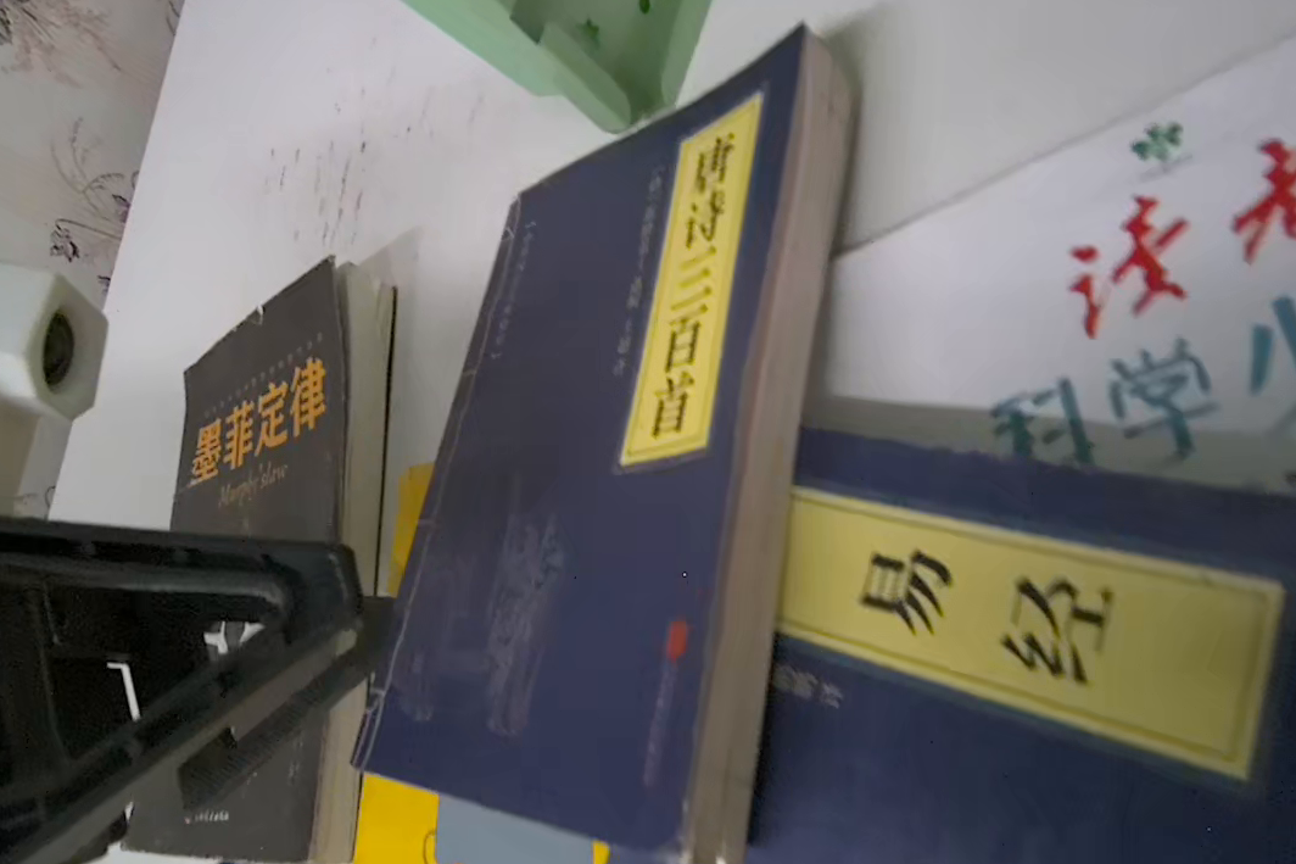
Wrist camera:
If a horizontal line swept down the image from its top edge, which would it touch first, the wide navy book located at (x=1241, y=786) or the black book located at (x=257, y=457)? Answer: the black book
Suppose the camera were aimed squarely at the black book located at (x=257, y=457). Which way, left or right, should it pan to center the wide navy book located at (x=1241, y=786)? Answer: right
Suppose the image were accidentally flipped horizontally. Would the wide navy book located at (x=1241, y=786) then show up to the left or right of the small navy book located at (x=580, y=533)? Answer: left
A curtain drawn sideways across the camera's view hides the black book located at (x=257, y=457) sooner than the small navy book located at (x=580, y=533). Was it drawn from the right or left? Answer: left
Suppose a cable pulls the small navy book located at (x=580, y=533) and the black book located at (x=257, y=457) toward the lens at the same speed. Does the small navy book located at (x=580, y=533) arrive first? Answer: yes
